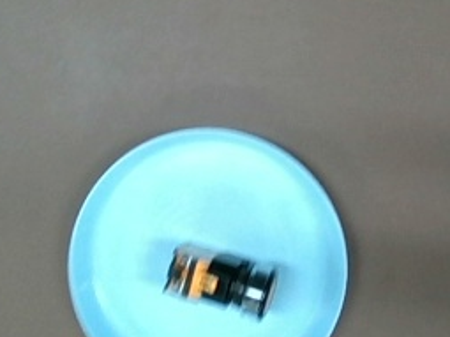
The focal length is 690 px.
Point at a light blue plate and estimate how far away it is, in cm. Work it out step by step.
Position in the image: (216, 189)
Edge pixels: (69, 268), (346, 268)
Apparent size = 346 − 69 = 277 px
Physical size ≈ 18.8 cm
Distance = focal length × physical size ÷ apparent size = 690 × 18.8 ÷ 277 = 46.8 cm
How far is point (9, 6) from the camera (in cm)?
47.2
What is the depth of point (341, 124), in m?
0.466
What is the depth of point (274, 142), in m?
0.469
